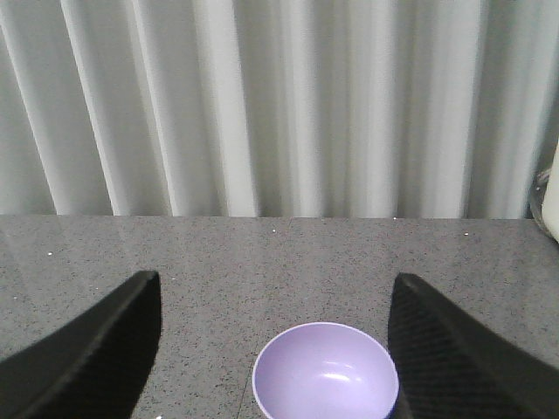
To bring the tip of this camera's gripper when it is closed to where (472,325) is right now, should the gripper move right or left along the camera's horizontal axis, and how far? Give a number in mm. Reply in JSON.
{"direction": "right", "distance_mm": 40}

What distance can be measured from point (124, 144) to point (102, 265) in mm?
248

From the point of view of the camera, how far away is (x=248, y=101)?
0.748 m

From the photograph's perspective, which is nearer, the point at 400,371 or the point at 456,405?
the point at 456,405

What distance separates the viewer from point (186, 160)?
831 mm

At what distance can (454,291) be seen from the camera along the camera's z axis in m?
0.595

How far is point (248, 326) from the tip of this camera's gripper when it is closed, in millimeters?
464

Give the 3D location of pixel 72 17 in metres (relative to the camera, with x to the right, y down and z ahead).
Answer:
(-0.340, -0.297, 0.717)

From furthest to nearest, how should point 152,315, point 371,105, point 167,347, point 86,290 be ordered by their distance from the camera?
point 371,105 > point 86,290 > point 167,347 > point 152,315

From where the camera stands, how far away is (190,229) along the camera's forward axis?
0.812 meters

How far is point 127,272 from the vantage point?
0.695 meters

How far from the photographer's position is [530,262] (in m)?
0.642

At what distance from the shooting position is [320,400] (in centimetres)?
43.4

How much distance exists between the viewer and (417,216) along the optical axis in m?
0.812

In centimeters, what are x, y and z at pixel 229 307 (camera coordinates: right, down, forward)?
(-6.9, 15.1, 59.9)

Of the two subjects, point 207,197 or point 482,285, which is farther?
point 207,197

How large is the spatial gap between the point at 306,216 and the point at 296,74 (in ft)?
0.873

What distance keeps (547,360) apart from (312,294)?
11.10 inches

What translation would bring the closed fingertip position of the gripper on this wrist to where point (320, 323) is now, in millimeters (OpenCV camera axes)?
(43, 103, 340)

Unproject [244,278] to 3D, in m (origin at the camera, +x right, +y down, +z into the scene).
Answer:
(-0.052, 0.123, 0.657)

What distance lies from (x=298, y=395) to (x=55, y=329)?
13.83 inches

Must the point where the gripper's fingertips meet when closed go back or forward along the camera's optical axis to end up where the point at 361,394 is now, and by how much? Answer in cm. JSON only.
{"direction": "forward", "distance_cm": 30.6}

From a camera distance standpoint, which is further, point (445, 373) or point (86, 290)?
point (86, 290)

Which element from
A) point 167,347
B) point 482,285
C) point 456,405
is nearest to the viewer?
point 456,405

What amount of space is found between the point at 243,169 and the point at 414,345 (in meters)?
0.708

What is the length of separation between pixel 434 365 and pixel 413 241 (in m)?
0.654

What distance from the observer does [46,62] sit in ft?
2.600
